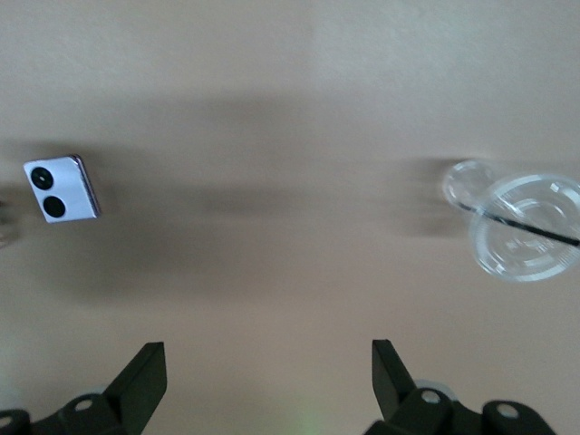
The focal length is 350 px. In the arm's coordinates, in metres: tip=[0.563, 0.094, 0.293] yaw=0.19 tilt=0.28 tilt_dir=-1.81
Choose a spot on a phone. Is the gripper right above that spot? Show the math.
Phone: pixel (59, 181)
Where the gripper would land: (309, 181)
Error right in the picture: about -0.322 m
Error up in the picture: about 0.000 m
Picture right, in the arm's axes = (cos(yaw), sin(yaw)) = (cos(0.19), sin(0.19)) = (0.982, 0.189)
Picture up, in the arm's axes = (-sin(yaw), cos(yaw)) = (-0.189, 0.982)
Move = error right * picture right + error up * picture up = -0.322 * (0.982, 0.189) + 0.000 * (-0.189, 0.982) = (-0.316, -0.061) m
Goal = tip + move = (0.563, 0.094) + (-0.316, -0.061) = (0.247, 0.033) m
Length of the move = sqrt((-0.316)^2 + (-0.061)^2) = 0.322 m
Lined up (within 0.02 m)? 0.322 >= 0.02, so no
